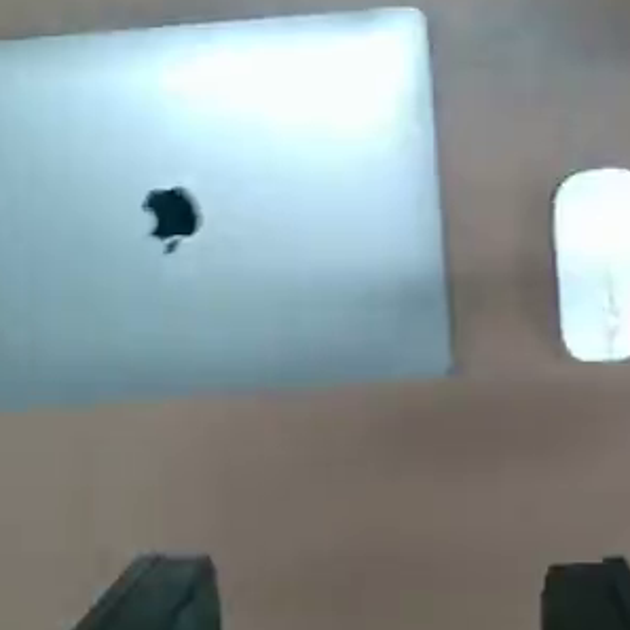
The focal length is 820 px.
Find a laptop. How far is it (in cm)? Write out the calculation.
Location: (187, 210)
Edges: (150, 30), (180, 396)
Span in the image = sqrt((180 - 150)^2 + (396 - 30)^2) = 367 px
Actual span ≈ 21.2 cm
Depth = focal length * actual span / span in the image = 820 * 21.2 / 367 = 47.4 cm
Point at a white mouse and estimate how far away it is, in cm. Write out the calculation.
Location: (605, 225)
Edges: (607, 170), (607, 360)
Span in the image = 360 - 170 = 190 px
Actual span ≈ 11.1 cm
Depth = focal length * actual span / span in the image = 820 * 11.1 / 190 = 47.9 cm
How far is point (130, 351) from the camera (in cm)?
48.8
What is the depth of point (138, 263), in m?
0.475
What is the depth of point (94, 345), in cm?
48.7
